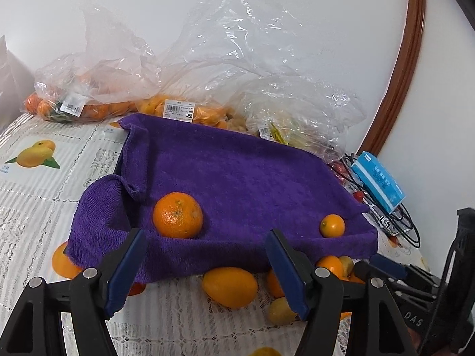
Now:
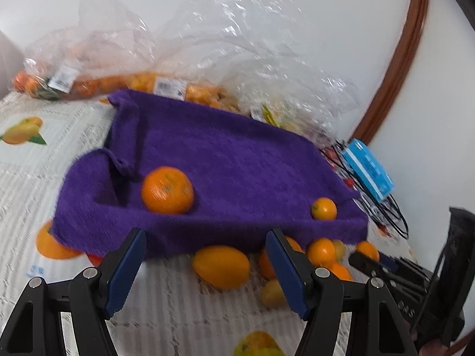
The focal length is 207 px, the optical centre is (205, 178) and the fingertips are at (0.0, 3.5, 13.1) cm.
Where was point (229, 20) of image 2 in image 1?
[231, 43]
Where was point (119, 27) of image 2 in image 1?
[126, 53]
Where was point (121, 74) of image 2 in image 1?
[129, 99]
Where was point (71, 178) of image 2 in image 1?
[84, 203]
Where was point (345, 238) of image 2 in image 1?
[355, 253]
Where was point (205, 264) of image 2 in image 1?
[213, 284]
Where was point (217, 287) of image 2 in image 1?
[226, 306]
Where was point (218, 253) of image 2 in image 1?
[226, 274]
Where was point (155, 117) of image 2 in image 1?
[165, 140]
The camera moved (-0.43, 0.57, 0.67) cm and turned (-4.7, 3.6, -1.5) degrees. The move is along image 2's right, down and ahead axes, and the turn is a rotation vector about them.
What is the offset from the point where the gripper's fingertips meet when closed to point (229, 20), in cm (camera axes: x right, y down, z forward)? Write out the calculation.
In image 1: (231, 43)
Lens distortion: too large to triangulate
Depth by eye: about 16.9 cm
Right of the camera: about 2.5 cm
Down from the camera: about -16.6 cm
Offset = (right, down, depth) - fingertips = (2.5, -16.6, 16.9) - (0.0, 3.5, 13.1) = (2.5, -20.1, 3.8) cm
Between the fingers? no
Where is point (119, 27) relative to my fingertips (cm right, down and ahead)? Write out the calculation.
In image 1: (126, 53)
Lens distortion: too large to triangulate
Depth by eye: about 18.9 cm
Right of the camera: about -10.6 cm
Down from the camera: about -18.7 cm
Offset = (right, down, depth) - fingertips = (-10.6, -18.7, 18.9) - (0.0, 3.5, 13.1) = (-10.6, -22.2, 5.8) cm
Between the fingers? no
